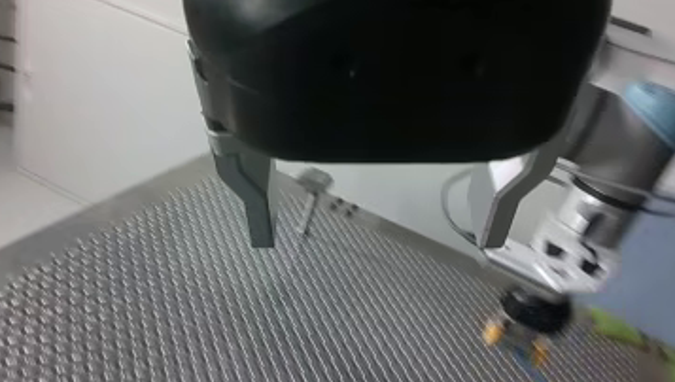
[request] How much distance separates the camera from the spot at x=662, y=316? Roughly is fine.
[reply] Around 94 cm.
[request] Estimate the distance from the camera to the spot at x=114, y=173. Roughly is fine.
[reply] Around 183 cm.
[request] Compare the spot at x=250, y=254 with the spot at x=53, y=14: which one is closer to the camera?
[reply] The spot at x=250, y=254.
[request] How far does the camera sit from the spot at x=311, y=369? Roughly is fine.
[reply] Around 63 cm.
